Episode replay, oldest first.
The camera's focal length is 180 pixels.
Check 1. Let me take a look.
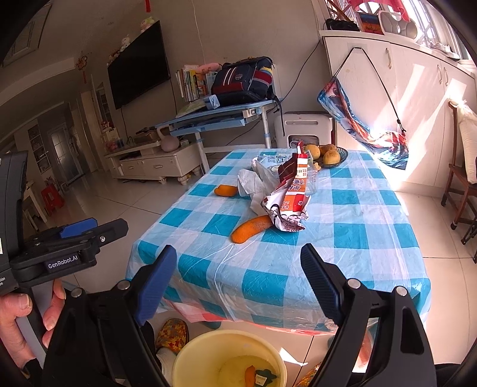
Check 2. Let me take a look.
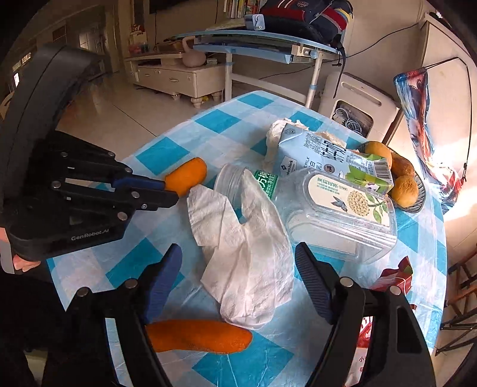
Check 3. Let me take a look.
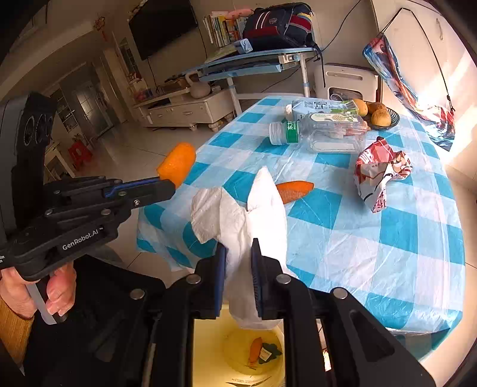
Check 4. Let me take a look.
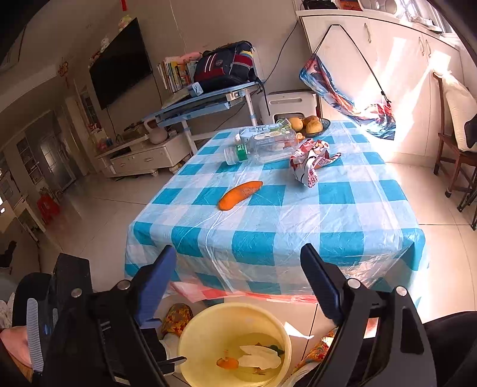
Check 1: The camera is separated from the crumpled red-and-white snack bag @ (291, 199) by 28.4 centimetres.
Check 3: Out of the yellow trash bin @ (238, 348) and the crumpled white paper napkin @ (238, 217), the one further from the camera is the yellow trash bin.
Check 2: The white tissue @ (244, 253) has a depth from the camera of 12.0 centimetres.
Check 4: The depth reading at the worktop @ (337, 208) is 22.7 centimetres.
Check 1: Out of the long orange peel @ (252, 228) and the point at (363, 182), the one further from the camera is the point at (363, 182).
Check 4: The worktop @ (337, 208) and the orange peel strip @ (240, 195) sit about 15.3 centimetres from each other.
